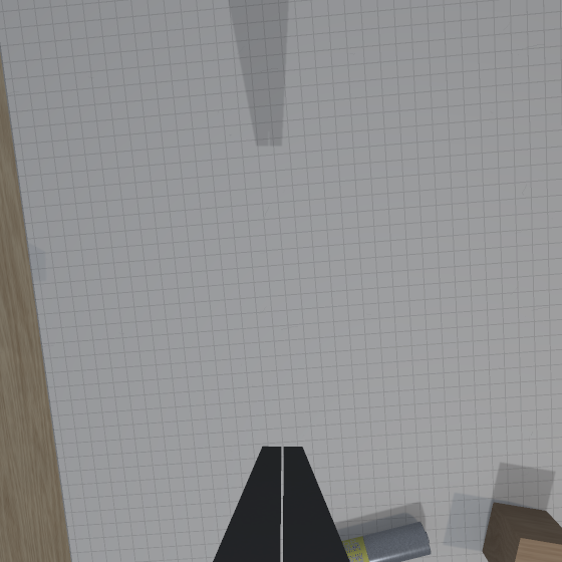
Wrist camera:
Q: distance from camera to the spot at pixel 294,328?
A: 11 inches
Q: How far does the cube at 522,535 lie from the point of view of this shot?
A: 10 inches
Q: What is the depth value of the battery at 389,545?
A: 11 inches
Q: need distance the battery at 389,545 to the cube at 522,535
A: 3 inches
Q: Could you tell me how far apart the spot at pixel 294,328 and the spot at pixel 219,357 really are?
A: 2 inches
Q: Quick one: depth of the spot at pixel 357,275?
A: 11 inches
